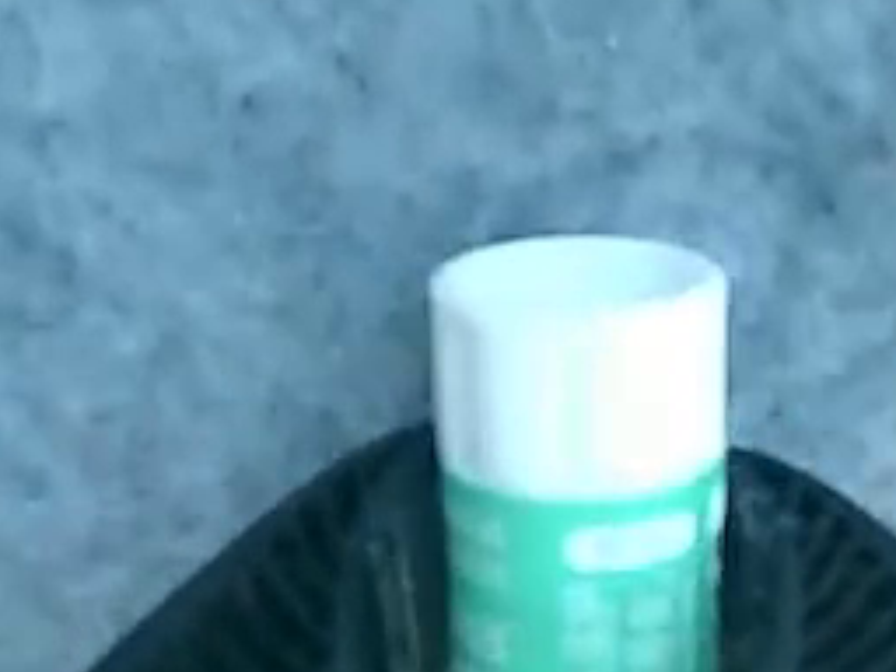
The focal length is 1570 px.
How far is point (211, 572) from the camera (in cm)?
10.4
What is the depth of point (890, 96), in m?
0.117
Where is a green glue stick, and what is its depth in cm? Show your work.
Location: (582, 390)
Edges: (453, 628), (715, 628)
Apparent span = 715 − 453 = 262 px
Physical span ≈ 1.8 cm
Distance from the camera = focal length × physical span ÷ apparent span = 1570 × 1.8 ÷ 262 = 10.8 cm
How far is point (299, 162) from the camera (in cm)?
11.8
